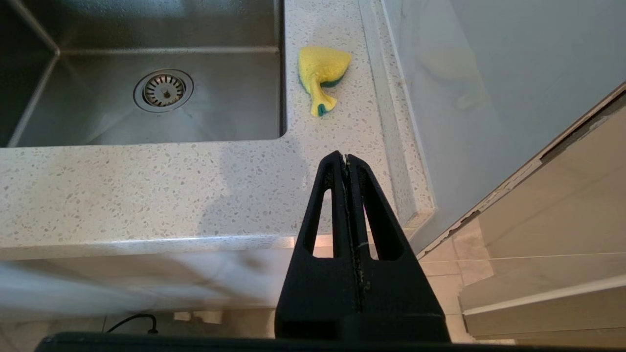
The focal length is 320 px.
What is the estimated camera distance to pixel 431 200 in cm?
26.6

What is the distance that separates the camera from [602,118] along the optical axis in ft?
0.385

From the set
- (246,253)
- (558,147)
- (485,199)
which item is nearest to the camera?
(558,147)

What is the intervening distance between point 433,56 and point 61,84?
2.359ft

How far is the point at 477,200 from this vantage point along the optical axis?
200 millimetres

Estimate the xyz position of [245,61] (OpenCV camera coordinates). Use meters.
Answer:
(-0.148, -0.250, 0.680)

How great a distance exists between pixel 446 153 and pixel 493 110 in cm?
6.2

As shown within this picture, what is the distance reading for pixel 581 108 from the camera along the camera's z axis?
124mm

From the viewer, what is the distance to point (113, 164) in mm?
305

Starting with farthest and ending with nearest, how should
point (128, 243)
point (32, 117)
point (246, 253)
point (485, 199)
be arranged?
point (32, 117), point (246, 253), point (128, 243), point (485, 199)

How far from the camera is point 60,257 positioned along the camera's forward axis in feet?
0.970

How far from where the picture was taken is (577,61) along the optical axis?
0.125m

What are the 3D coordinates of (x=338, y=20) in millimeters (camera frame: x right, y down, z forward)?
(33, -213, 424)

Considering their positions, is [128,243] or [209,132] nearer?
[128,243]

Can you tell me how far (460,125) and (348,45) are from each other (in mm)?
233

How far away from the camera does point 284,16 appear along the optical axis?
0.425 m

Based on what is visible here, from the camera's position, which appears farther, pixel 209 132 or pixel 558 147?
pixel 209 132

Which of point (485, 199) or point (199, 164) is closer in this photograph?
point (485, 199)

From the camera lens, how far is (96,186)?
0.296m

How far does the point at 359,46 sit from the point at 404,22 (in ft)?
0.321

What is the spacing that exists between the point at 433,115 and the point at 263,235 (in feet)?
0.586

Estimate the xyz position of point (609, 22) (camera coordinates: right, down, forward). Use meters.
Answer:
(0.106, -0.055, 0.112)

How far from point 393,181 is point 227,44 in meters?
0.539
